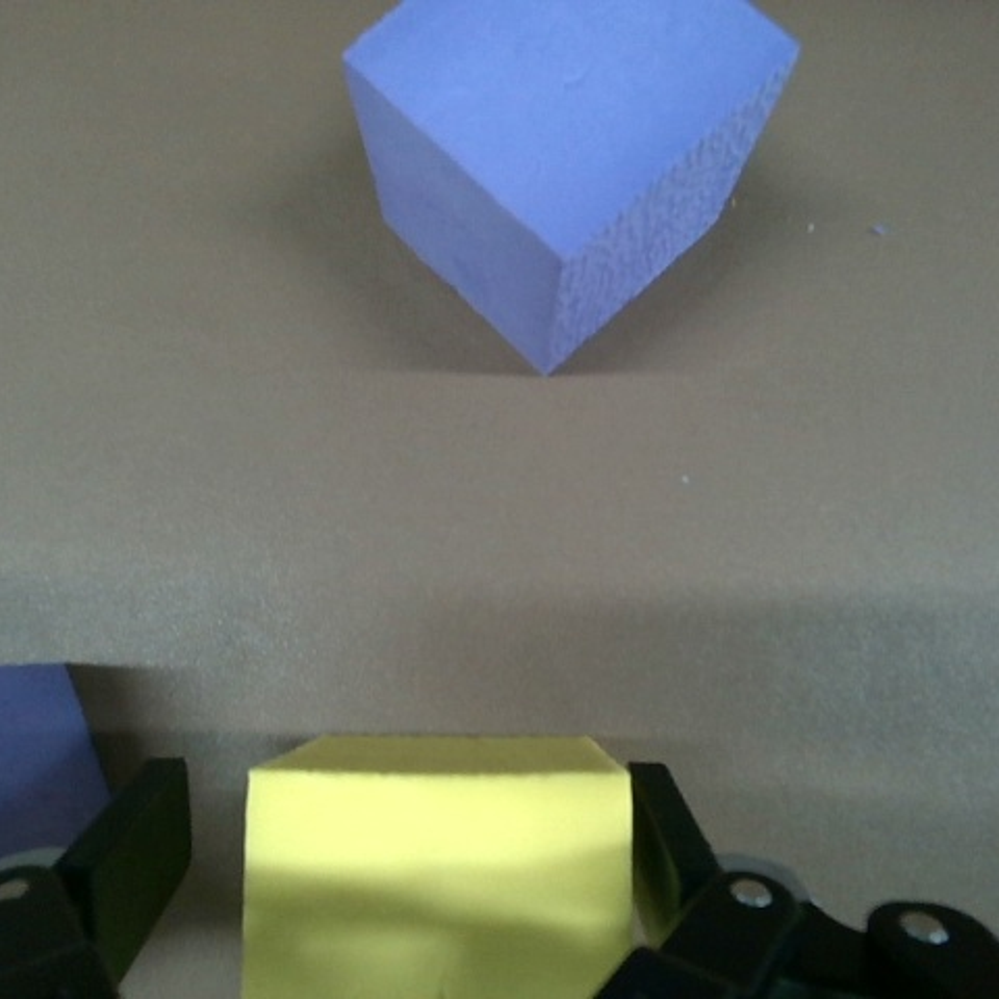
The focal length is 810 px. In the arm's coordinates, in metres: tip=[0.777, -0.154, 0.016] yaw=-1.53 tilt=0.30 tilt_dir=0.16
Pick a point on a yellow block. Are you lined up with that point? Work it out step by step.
Yellow block: at (423, 868)
Where the gripper would land: (405, 813)
Gap right in the image ≈ 0.007 m
Gap up in the image ≈ -0.001 m
Image right, in the arm's axes = (cos(yaw), sin(yaw)) = (cos(-1.53), sin(-1.53)) = (0.041, -0.999)
Image up, in the arm's axes = (-sin(yaw), cos(yaw)) = (0.999, 0.041)
Move = gap right × image right + gap up × image up = 0.007 × (0.041, -0.999) + (-0.001) × (0.999, 0.041) = (-0.001, -0.007) m
Goal = tip + move = (0.777, -0.154) + (-0.001, -0.007) = (0.776, -0.161) m
Distance to move = √((-0.001)² + (-0.007)²) = 0.007 m
Lined up (within 0.02 m)? 0.007 < 0.02, so yes
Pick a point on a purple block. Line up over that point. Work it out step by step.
Purple block: at (558, 144)
Where the gripper would land: (405, 813)
Gap right in the image ≈ 0.032 m
Gap up in the image ≈ 0.120 m
Image right, in the arm's axes = (cos(yaw), sin(yaw)) = (cos(-1.53), sin(-1.53)) = (0.041, -0.999)
Image up, in the arm's axes = (-sin(yaw), cos(yaw)) = (0.999, 0.041)
Move = gap right × image right + gap up × image up = 0.032 × (0.041, -0.999) + 0.120 × (0.999, 0.041) = (0.121, -0.027) m
Goal = tip + move = (0.777, -0.154) + (0.121, -0.027) = (0.898, -0.181) m
Distance to move = √(0.121² + (-0.027)²) = 0.124 m
Lined up before moving (within 0.02 m)? 0.124 ≥ 0.02, so no
